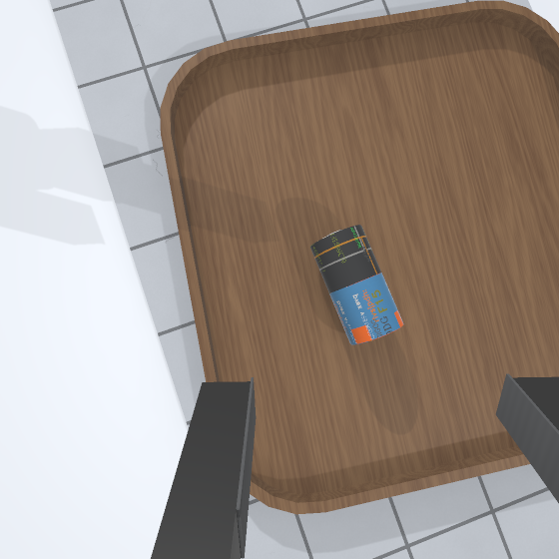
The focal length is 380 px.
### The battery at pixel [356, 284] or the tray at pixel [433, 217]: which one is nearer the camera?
the battery

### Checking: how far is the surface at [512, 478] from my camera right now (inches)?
approximately 7.5 inches

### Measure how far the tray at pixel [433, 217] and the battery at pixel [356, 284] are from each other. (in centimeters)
approximately 6.5 centimeters

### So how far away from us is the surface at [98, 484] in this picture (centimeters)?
approximately 18.5 centimeters

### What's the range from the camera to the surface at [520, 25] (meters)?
approximately 0.207 meters

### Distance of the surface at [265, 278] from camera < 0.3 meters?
yes

